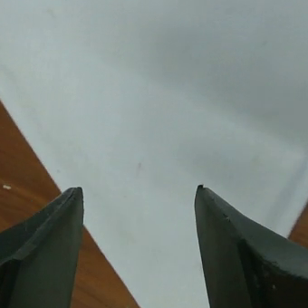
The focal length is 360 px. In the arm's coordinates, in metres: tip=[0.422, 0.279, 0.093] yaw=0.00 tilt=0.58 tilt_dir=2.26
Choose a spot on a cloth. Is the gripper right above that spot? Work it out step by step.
Cloth: pixel (188, 45)
Going straight down, the gripper lands at: (186, 131)
Offset right in the picture: about -0.001 m
Offset up in the picture: about 0.049 m
Picture right, in the arm's axes = (cos(yaw), sin(yaw)) = (cos(0.00), sin(0.00)) = (1.000, 0.000)
Picture up, in the arm's axes = (-sin(yaw), cos(yaw)) = (0.000, 1.000)
Move = offset right * picture right + offset up * picture up = -0.001 * (1.000, 0.000) + 0.049 * (0.000, 1.000) = (-0.001, 0.049) m
New position = tip + move = (0.422, 0.279) + (-0.001, 0.049) = (0.421, 0.328) m
Length of the move = sqrt((-0.001)^2 + 0.049^2) = 0.049 m
Lined up (within 0.02 m)? 0.049 >= 0.02, so no
